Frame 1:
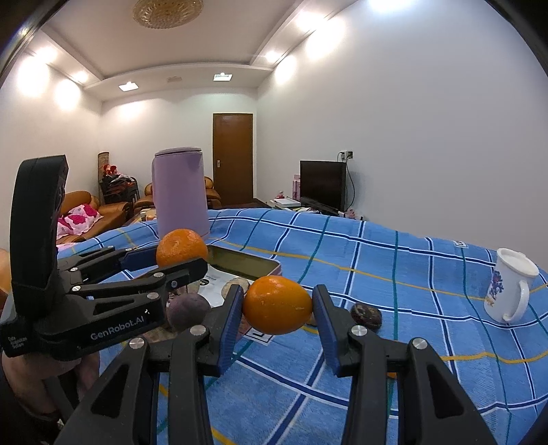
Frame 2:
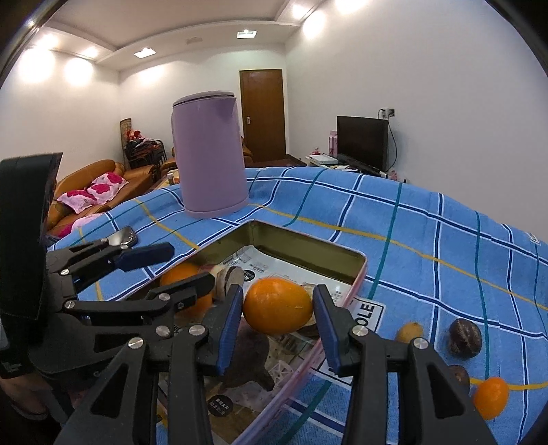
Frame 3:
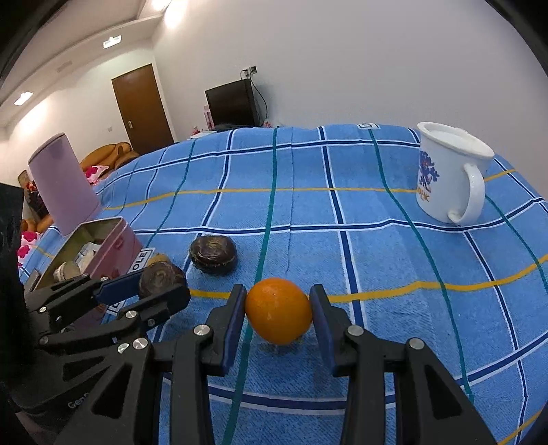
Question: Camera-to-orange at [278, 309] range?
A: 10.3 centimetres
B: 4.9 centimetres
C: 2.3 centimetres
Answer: A

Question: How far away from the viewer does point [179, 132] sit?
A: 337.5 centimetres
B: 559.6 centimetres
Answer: A

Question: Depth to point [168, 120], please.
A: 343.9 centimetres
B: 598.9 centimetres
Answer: A

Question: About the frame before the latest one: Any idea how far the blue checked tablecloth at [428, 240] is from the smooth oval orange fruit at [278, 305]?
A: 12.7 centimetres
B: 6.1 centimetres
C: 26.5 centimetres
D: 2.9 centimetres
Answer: C

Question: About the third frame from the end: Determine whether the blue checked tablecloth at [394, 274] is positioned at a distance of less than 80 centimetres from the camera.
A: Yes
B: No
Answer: A

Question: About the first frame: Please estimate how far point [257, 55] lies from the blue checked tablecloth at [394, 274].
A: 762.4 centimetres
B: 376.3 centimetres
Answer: B

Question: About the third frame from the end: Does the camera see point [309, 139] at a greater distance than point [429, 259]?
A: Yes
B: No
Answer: A

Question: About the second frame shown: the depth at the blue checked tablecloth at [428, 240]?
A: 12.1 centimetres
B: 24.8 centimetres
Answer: B

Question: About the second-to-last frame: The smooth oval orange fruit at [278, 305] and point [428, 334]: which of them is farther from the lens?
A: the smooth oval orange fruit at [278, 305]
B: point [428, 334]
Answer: B

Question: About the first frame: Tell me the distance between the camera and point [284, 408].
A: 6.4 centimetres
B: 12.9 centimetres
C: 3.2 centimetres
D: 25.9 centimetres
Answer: B

